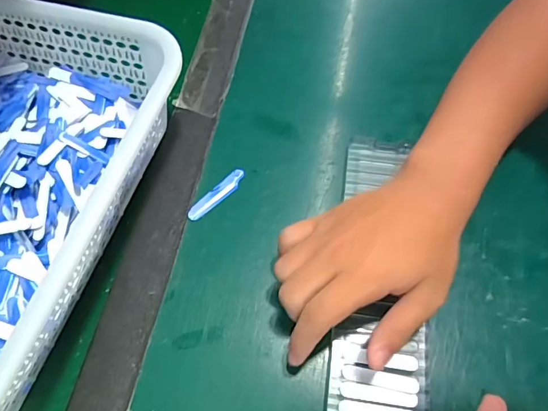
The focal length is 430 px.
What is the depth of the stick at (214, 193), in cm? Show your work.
Edges: (189, 219), (244, 172)
Physical size ≈ 6.3 cm
Size in the image = sqrt((244 - 189)^2 + (219 - 172)^2) = 72 px
Distance from the camera = focal length * physical size / size in the image = 430 * 6.3 / 72 = 37.6 cm
